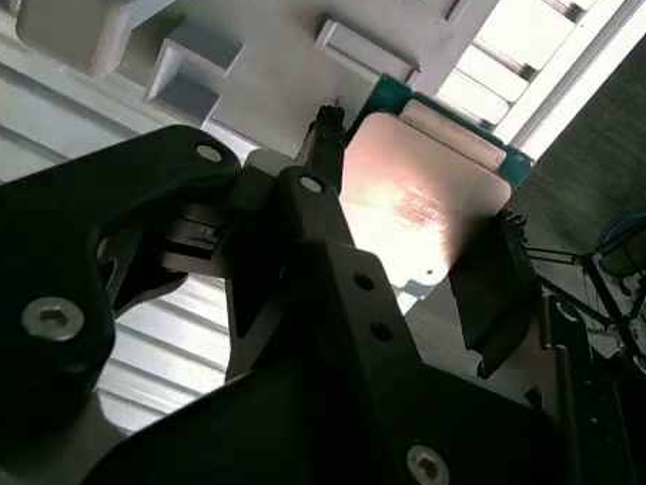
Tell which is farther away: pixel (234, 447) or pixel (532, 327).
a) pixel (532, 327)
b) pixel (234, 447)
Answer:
a)
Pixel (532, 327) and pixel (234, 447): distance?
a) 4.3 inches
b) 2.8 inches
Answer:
b)
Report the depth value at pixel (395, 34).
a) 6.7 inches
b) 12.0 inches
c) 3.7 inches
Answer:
b)
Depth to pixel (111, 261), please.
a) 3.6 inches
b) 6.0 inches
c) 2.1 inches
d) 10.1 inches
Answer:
a)
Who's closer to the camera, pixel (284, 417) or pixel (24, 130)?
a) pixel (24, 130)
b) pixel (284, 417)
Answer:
b)
